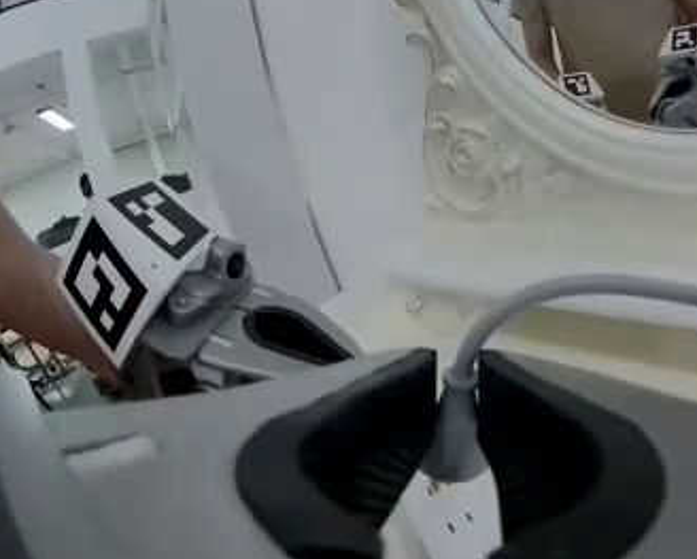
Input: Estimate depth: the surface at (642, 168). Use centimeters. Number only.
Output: 19.0
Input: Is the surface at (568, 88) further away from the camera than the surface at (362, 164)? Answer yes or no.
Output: No
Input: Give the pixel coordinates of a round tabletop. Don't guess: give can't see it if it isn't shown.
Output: can't see it
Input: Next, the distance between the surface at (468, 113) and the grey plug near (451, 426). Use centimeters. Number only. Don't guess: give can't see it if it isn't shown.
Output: 34.8
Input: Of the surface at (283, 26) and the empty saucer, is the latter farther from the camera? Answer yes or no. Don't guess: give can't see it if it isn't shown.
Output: can't see it
